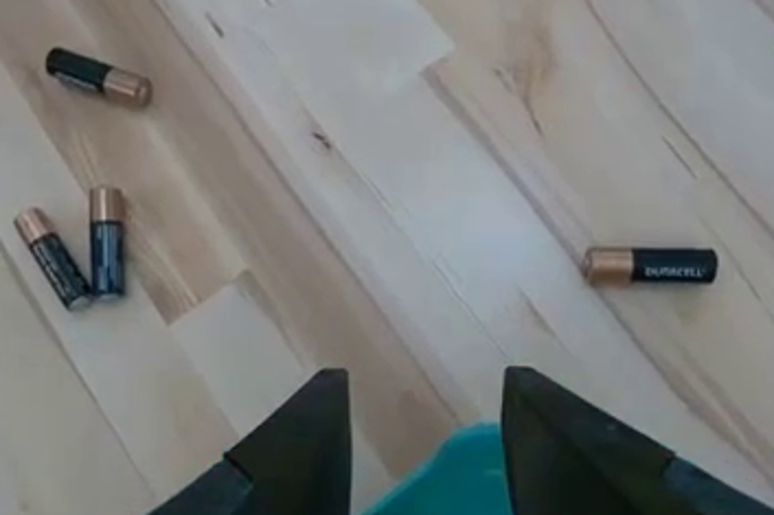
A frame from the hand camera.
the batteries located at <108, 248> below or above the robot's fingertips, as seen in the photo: above
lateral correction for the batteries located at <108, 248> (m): 0.12 left
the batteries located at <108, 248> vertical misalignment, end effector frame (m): 0.04 down
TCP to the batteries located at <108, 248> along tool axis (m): 0.20
